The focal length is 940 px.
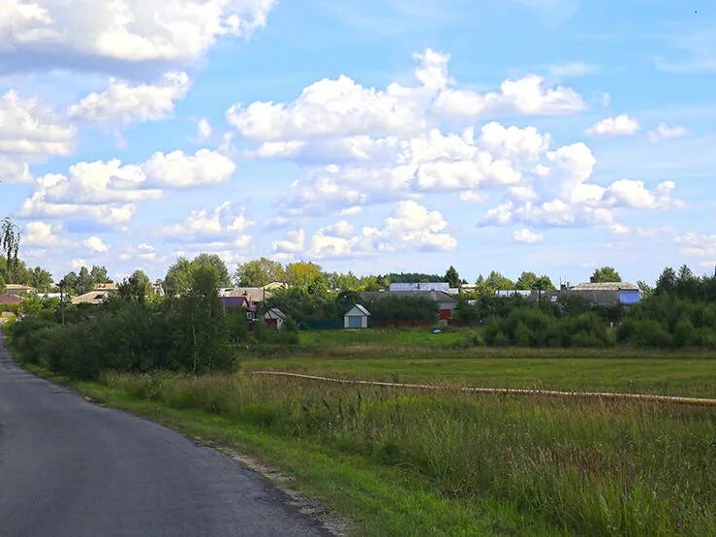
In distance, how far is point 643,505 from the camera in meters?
9.75

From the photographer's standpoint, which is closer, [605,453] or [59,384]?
[605,453]

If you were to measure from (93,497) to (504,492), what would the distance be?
225 inches

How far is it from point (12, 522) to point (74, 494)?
7.18 feet

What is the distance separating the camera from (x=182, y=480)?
15063mm

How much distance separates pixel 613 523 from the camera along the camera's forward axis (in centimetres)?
973

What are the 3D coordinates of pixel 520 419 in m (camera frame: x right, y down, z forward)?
(2.93, 2.71, 16.85)

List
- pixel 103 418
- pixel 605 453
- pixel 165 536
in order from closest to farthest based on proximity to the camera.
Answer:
pixel 165 536 → pixel 605 453 → pixel 103 418

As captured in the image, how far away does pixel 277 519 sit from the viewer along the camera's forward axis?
11577 mm

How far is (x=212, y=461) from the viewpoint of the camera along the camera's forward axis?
17.6 m

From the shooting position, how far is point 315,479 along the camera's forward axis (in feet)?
48.5

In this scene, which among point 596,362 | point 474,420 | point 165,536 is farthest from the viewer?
point 596,362

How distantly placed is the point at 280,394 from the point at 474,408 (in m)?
8.85

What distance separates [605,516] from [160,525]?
16.7 ft

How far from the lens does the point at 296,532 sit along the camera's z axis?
10.7 meters

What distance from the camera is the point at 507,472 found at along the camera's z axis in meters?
12.7

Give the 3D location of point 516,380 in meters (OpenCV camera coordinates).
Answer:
(8.39, 5.91, 49.52)

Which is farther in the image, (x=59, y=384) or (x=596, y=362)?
(x=596, y=362)

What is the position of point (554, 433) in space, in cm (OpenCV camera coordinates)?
(321, 269, 1528)

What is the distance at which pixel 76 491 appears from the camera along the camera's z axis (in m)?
13.9

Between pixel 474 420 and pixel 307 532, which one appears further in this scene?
pixel 474 420

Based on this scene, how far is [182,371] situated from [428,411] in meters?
27.5

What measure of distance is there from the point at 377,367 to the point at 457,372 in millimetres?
8290
